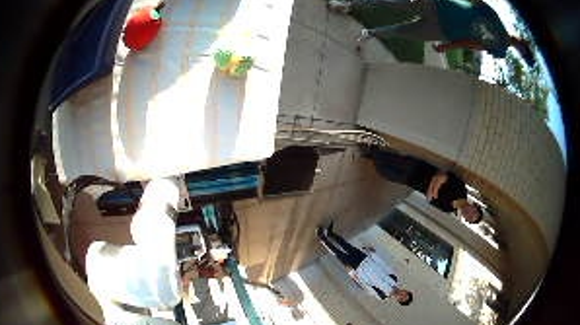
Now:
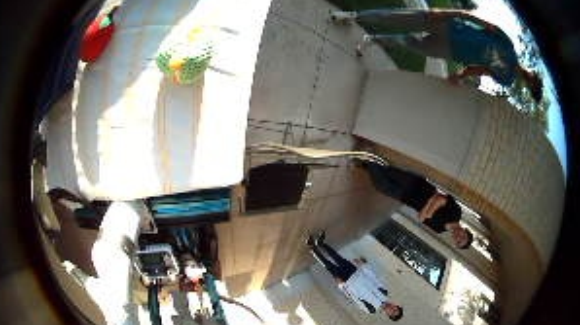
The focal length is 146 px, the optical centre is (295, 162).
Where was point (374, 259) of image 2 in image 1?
[383, 249]
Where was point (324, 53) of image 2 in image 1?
[325, 50]
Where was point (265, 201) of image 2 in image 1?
[280, 187]
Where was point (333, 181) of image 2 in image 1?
[340, 170]
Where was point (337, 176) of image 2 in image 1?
[343, 165]
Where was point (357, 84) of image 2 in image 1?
[357, 77]
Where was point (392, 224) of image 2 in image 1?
[398, 215]
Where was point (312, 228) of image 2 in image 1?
[321, 218]
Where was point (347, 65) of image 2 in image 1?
[348, 59]
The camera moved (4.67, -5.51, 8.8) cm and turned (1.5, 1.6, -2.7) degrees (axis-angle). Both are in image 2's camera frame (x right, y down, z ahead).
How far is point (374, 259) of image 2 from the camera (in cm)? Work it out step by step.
Match in image 1: (383, 249)
Lens distortion: too large to triangulate
Estimated depth: about 309.0 cm
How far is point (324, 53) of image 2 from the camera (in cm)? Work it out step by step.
Match in image 1: (325, 50)
Lens distortion: too large to triangulate
Estimated depth: about 103.0 cm
